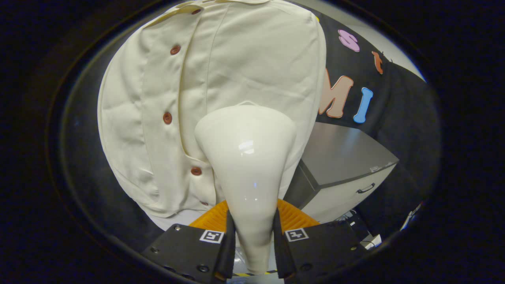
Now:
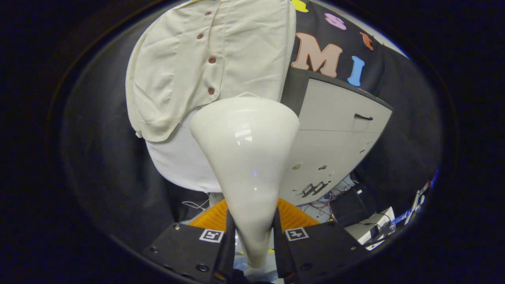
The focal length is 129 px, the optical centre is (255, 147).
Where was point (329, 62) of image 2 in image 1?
[337, 101]
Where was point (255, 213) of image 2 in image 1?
moved
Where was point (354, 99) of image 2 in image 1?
[362, 181]
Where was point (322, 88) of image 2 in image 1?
[332, 190]
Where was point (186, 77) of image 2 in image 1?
[168, 182]
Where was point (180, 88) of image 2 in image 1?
[166, 190]
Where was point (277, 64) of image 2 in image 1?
[286, 172]
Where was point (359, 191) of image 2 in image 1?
[352, 223]
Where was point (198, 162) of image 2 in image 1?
hidden
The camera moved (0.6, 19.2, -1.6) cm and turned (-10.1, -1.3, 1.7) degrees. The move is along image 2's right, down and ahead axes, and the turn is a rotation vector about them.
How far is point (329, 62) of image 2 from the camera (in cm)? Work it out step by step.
In image 1: (337, 101)
Lens distortion: too large to triangulate
Estimated depth: about 51.9 cm
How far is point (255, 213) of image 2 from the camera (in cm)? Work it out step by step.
In image 1: it moved, so can't triangulate
Estimated depth: about 9.6 cm
